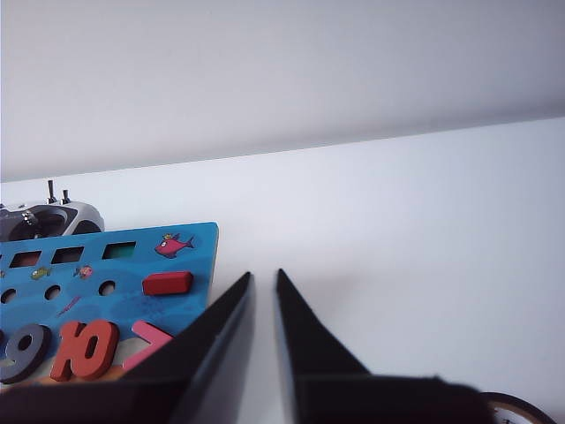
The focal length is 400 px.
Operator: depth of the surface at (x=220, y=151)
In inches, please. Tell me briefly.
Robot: About 22.5 inches.
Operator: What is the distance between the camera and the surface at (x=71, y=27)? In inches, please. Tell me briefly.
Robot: Depth: 19.4 inches.
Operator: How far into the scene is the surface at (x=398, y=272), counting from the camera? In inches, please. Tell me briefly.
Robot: Roughly 12.5 inches.
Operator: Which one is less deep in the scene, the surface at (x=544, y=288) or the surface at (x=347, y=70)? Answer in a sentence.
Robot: The surface at (x=544, y=288) is in front.
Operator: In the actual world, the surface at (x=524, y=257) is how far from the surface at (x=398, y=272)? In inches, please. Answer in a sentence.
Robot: The distance is about 3.7 inches.
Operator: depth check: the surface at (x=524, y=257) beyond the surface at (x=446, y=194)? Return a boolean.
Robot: false
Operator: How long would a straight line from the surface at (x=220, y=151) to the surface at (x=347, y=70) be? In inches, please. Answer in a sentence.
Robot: It comes to 8.1 inches.
